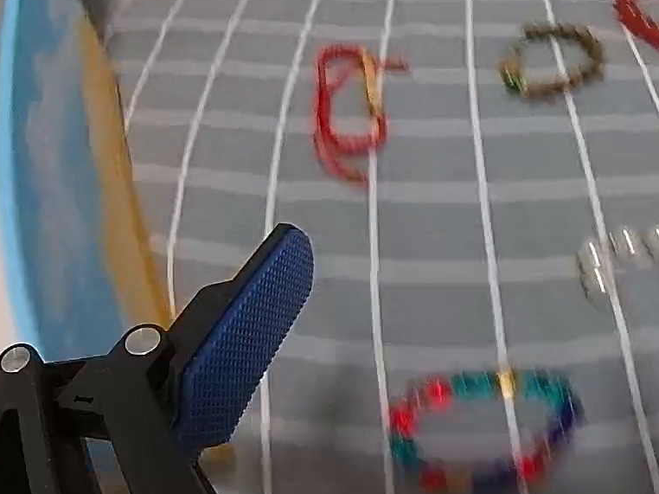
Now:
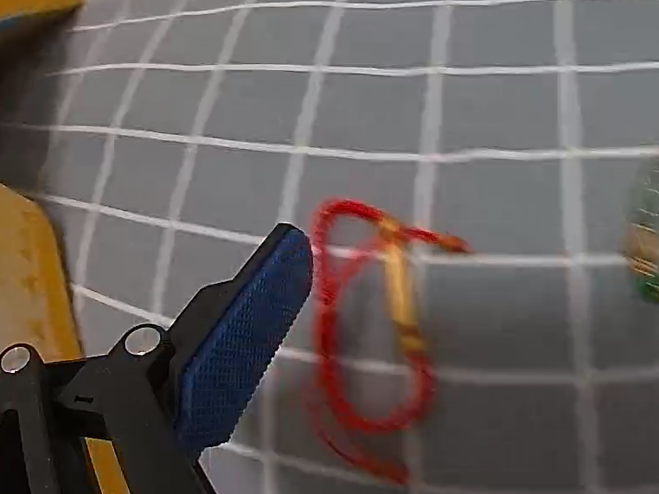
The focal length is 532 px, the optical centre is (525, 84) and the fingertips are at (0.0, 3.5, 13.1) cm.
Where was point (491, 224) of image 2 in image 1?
[422, 59]
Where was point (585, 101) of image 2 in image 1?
[481, 10]
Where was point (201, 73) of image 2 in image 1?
out of view
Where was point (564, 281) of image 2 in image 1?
[465, 84]
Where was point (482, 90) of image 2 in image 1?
[419, 5]
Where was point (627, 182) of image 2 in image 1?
[502, 44]
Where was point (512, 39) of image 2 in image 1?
out of view
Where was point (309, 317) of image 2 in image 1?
[311, 102]
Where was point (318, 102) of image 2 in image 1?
[318, 9]
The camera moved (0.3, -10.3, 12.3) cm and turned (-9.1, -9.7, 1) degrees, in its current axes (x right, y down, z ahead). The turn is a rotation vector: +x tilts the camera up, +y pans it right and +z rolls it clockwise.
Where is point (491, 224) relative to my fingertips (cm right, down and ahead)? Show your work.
In image 1: (422, 59)
Lens distortion: small
With the camera's turn undone = (422, 59) rotated by (9.1, 9.7, -1) degrees = (511, -25)
Shift in y = -25 - 224 = -249 px
Pixels from centre = -25 - 84 = -109 px
Depth = (focal length * move down - pixels from centre * move ahead) / shift = (532 * (-10.3) - (-109) * 12.3) / (-249) = (-5479.6 - (-1340.7)) / (-249) = -4138.9 / (-249) = 16.6 cm
Right of the camera = (x - centre x) * depth / focal length = (491 - 525) * 16.6 / 532 = -1.1 cm
Down from the camera = (y - centre y) * depth / focal length = (224 - 84) * 16.6 / 532 = 4.4 cm
Offset = (right, down, depth) - fingertips = (-1.1, 4.4, 16.6) - (0.0, 3.5, 13.1) = (-1.1, 0.9, 3.5) cm
Between the fingers? no
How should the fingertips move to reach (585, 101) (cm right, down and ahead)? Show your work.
In image 1: (481, 10)
Lens distortion: small
With the camera's turn undone = (481, 10) rotated by (9.1, 9.7, -1) degrees = (569, -79)
Shift in y = -79 - 101 = -180 px
Pixels from centre = -79 - 84 = -163 px
Depth = (focal length * move down - pixels from centre * move ahead) / shift = (532 * (-10.3) - (-163) * 12.3) / (-180) = (-5479.6 - (-2004.9)) / (-180) = -3474.7 / (-180) = 19.3 cm
Right of the camera = (x - centre x) * depth / focal length = (585 - 525) * 19.3 / 532 = 2.2 cm
Down from the camera = (y - centre y) * depth / focal length = (101 - 84) * 19.3 / 532 = 0.6 cm
Offset = (right, down, depth) - fingertips = (2.2, 0.6, 19.3) - (0.0, 3.5, 13.1) = (2.2, -2.9, 6.2) cm
Between the fingers? no
